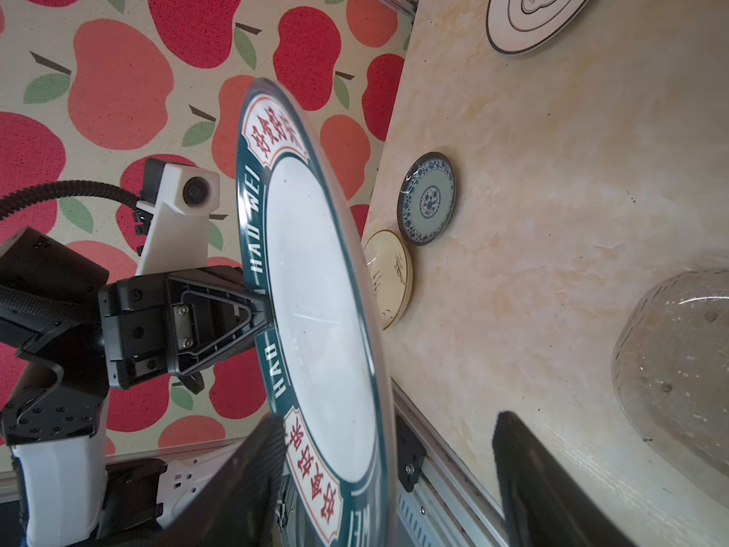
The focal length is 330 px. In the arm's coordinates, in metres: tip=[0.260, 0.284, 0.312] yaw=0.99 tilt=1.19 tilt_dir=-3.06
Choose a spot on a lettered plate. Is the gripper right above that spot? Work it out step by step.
Lettered plate: pixel (326, 379)
Where the gripper would land: (711, 391)
Gap right in the picture: about -0.055 m
Gap up in the picture: about 0.012 m
Picture right, in the arm's axes = (cos(yaw), sin(yaw)) = (cos(0.99), sin(0.99)) = (0.549, 0.836)
Picture up, in the arm's axes = (-sin(yaw), cos(yaw)) = (-0.836, 0.549)
Move = gap right * picture right + gap up * picture up = -0.055 * (0.549, 0.836) + 0.012 * (-0.836, 0.549) = (-0.040, -0.039) m
New position = tip + move = (0.260, 0.284) + (-0.040, -0.039) = (0.220, 0.245) m
Length of the move = sqrt((-0.040)^2 + (-0.039)^2) = 0.056 m
Lined up (within 0.02 m)? 0.056 >= 0.02, so no
